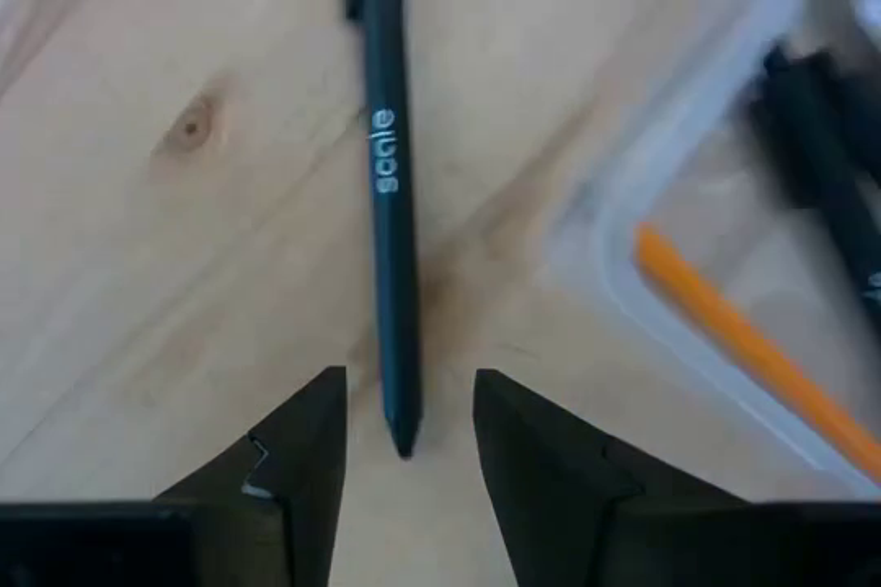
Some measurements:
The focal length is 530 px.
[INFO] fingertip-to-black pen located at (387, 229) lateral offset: 0.5cm left
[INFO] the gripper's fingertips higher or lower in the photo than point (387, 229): lower
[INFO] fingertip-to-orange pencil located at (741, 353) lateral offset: 9.3cm right
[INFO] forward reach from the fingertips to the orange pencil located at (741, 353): 3.3cm
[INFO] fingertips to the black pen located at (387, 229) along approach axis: 2.7cm
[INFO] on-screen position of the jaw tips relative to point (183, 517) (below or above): above
